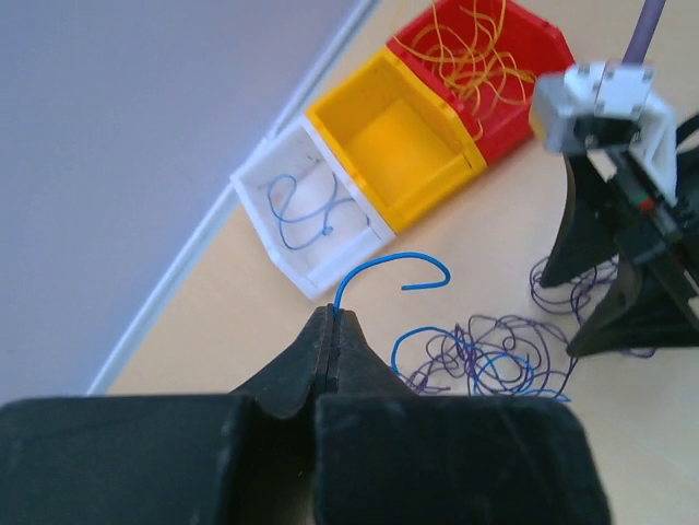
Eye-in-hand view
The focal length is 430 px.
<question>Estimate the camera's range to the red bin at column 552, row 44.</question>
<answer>41.0 centimetres.</answer>
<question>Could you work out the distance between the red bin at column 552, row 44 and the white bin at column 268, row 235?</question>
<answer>34.4 centimetres.</answer>
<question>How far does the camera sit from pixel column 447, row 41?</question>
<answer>50.0 centimetres.</answer>
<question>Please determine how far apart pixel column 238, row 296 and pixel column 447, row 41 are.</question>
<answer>40.7 centimetres.</answer>
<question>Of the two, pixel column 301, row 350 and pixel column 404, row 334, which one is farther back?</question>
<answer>Pixel column 404, row 334.</answer>
